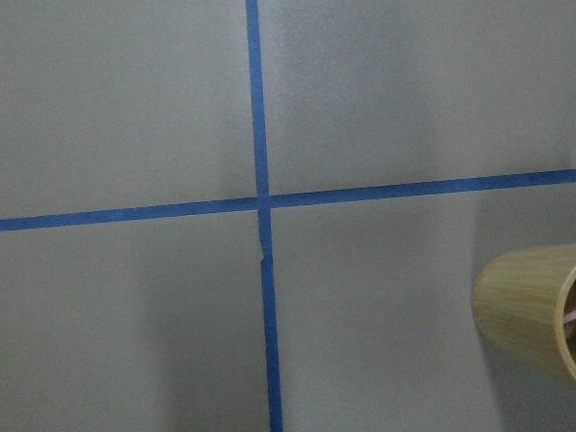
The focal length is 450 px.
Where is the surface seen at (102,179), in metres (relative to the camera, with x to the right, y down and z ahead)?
(-0.152, -0.030, 0.371)

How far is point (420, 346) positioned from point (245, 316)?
13.5 centimetres

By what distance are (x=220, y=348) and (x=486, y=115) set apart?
27.6cm

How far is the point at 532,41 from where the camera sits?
13.97 inches

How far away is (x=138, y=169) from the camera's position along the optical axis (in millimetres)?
369

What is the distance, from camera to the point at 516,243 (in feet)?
1.125

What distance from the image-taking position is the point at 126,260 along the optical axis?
0.364m

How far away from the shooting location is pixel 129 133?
372 millimetres

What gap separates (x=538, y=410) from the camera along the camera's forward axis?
33.2 cm

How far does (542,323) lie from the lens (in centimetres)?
23.1

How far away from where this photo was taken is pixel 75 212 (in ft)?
1.213

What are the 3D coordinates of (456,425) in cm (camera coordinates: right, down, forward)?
(12.5, 15.6, 33.6)

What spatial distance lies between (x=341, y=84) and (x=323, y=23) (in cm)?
5.3

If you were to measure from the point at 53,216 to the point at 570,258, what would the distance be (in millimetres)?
365

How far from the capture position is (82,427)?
0.356m

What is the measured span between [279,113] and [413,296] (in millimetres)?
178

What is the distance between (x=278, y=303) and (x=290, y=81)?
7.02 inches

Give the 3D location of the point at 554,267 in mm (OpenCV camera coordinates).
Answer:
(141, 27, 238)
